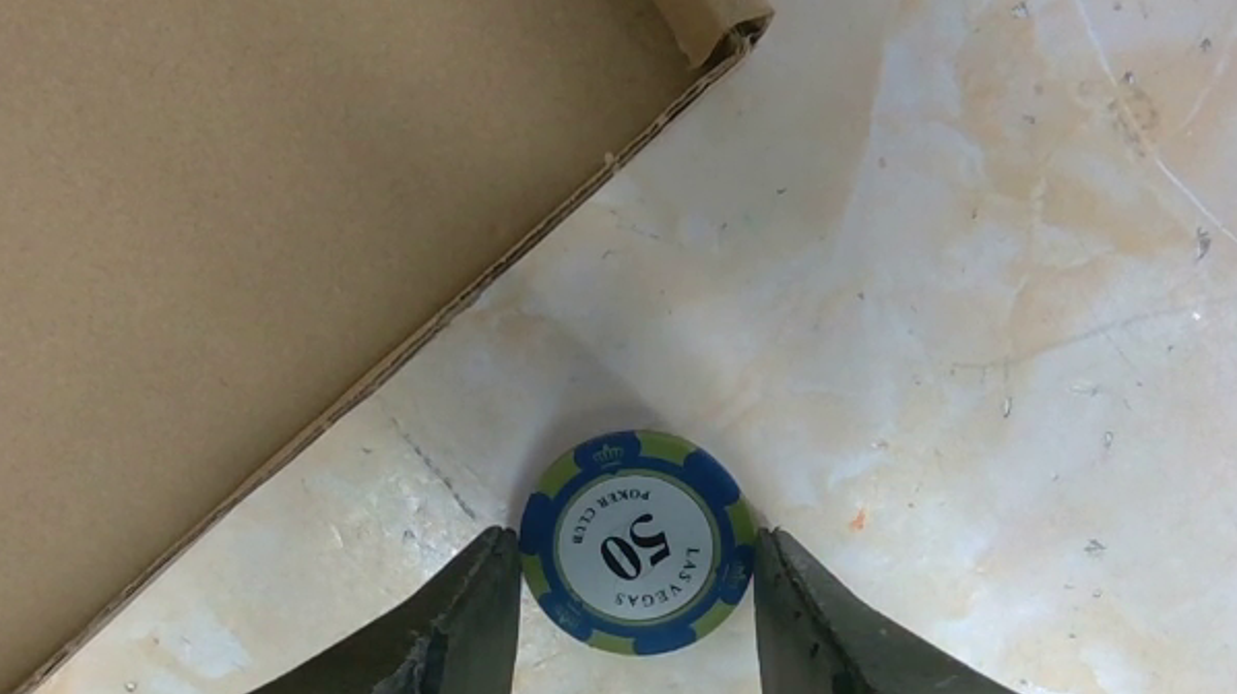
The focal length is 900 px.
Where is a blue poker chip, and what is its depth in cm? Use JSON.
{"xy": [637, 531], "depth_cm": 14.8}
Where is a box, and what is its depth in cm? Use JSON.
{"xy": [149, 174], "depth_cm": 14.0}
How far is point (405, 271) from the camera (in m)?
0.141
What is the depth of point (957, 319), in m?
0.139
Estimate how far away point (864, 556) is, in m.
0.152
